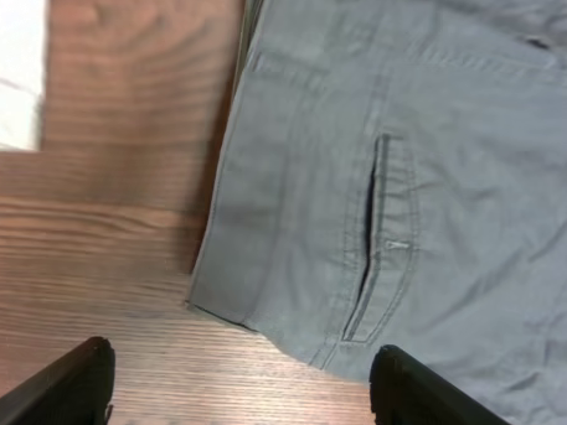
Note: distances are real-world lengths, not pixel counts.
How far are the spot at (96, 182) and the spot at (496, 182) from each other? Tell me briefly. Answer: About 27.3 centimetres apart.
Compute the depth of the spot at (96, 182) in camera coordinates. Tell me briefly. Answer: Somewhere near 25.2 centimetres.
The spot at (218, 14) from the spot at (271, 141), distance? Tell me briefly. Answer: 8.4 centimetres
Any idea how far the spot at (308, 185) is from the spot at (222, 193)? Tell me briefly. Answer: Around 6.2 centimetres.
does the camera sit more than 10 centimetres from the spot at (285, 305)
Yes or no? Answer: Yes.
How far does the camera sit from the spot at (218, 14)? Tell me briefly. Answer: That's 24.6 centimetres.
Has the spot at (308, 185) got more than 13 centimetres of space between it and the camera? Yes or no? Answer: Yes.
